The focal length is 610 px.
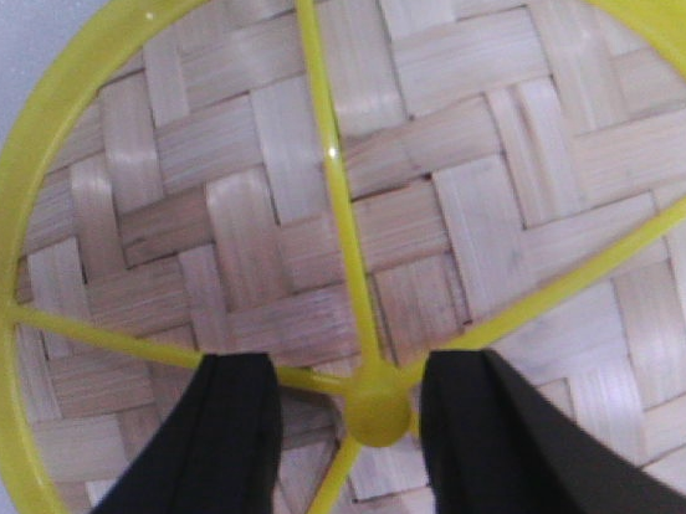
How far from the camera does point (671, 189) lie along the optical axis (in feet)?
0.454

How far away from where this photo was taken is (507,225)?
134 millimetres

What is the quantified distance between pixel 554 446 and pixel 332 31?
0.327ft

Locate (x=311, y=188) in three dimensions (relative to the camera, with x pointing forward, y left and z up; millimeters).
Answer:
(137, 7, 15)

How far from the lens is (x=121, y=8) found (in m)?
0.147

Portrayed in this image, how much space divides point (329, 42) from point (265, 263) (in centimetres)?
5.3

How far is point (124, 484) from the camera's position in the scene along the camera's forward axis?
7.9 centimetres

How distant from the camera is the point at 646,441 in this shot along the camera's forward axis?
14.4cm

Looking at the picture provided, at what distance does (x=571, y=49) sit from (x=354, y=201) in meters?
0.060

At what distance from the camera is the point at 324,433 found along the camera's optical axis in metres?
0.140

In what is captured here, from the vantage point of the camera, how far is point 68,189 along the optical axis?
15.3 cm

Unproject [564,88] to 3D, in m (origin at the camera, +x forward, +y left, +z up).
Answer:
(0.137, -0.050, 0.038)

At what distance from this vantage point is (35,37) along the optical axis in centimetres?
16.9

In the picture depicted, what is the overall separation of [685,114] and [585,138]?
24 millimetres

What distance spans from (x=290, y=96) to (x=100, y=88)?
4.9 centimetres

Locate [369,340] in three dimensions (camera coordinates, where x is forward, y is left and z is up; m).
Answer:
(0.135, -0.006, -0.018)

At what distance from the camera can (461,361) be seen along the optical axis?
109 mm

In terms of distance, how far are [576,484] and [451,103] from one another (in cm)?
8.6
